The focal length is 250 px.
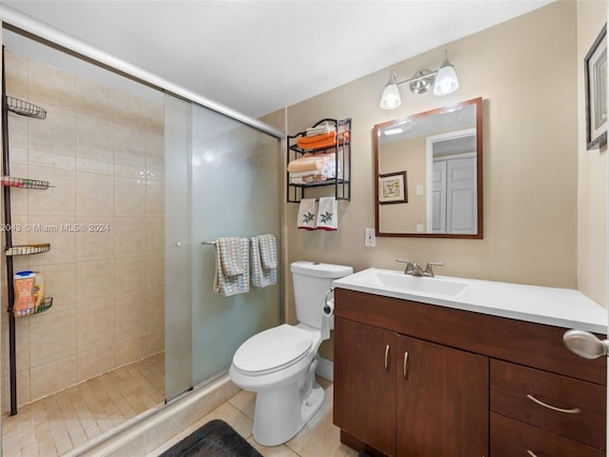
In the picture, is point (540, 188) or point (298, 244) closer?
point (540, 188)

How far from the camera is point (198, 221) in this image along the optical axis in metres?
1.60

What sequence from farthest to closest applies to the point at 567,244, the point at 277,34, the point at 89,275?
the point at 89,275 → the point at 277,34 → the point at 567,244

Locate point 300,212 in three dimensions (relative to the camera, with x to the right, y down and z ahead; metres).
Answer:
(-0.02, -0.12, 1.91)

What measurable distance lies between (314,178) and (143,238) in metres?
1.54

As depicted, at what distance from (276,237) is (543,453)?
5.93ft

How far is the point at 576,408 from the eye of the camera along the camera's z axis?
2.39 ft

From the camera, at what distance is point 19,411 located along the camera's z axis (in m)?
1.56

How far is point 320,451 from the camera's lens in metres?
1.28

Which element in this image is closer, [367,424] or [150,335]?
[367,424]

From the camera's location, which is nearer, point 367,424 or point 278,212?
point 367,424

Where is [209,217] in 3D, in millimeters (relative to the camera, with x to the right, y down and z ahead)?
(-611, -73, 1659)

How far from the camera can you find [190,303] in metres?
1.59

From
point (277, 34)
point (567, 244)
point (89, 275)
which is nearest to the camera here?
point (567, 244)

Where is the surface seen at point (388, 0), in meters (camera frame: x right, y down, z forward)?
(0.40, -1.06, 1.15)

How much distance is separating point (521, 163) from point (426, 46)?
2.81ft

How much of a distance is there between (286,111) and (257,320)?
175 cm

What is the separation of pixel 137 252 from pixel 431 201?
225 cm

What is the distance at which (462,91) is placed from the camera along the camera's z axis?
134 centimetres

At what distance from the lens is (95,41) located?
1.45 metres

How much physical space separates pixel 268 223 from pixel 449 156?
1.36 meters

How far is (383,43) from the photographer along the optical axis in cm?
141

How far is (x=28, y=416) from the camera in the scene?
4.97 feet
